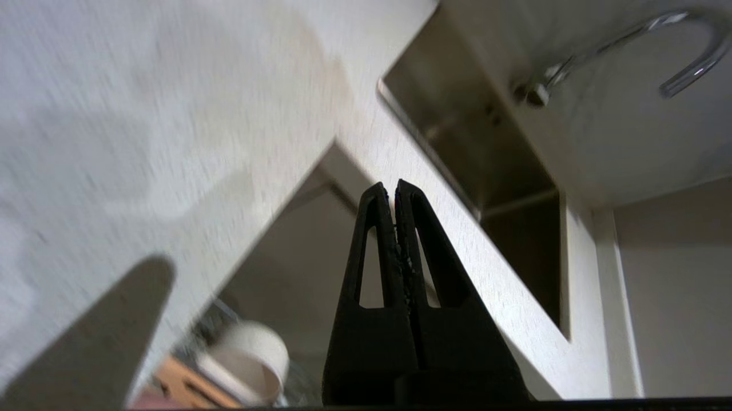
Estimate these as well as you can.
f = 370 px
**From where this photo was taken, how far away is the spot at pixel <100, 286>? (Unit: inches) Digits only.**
7.8

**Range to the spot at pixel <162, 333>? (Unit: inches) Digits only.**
8.1

